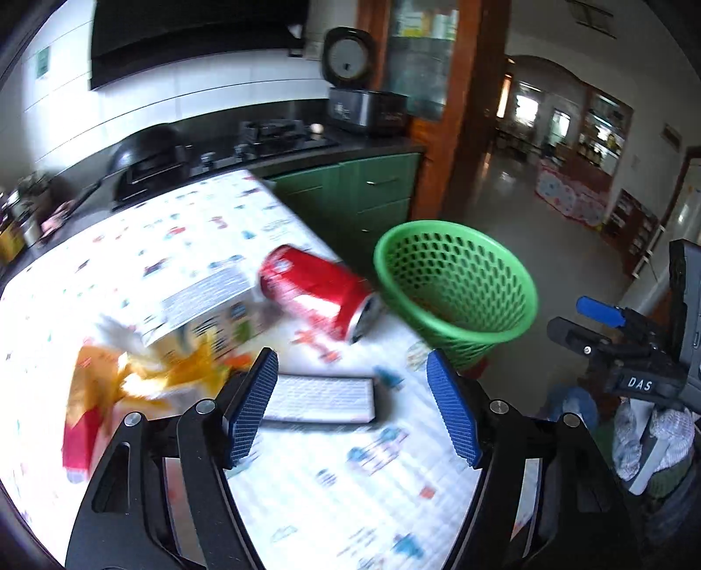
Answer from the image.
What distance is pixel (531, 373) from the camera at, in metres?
1.093m
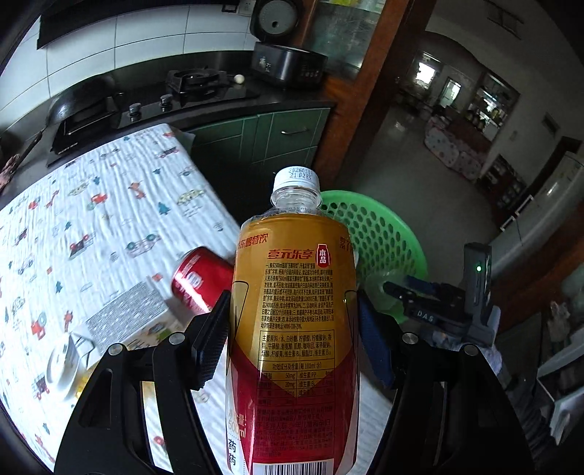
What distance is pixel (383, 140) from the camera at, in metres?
2.725m
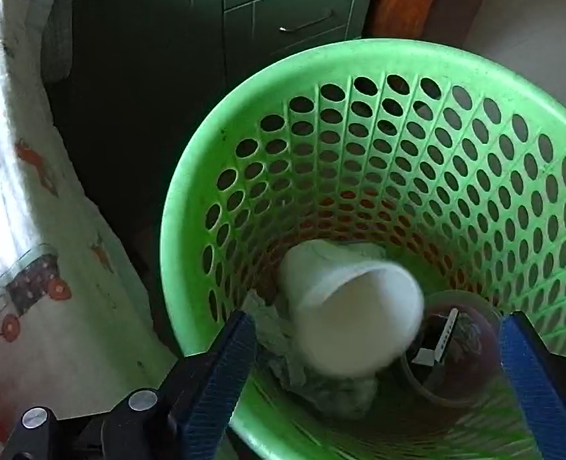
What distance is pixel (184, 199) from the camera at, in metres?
0.185m
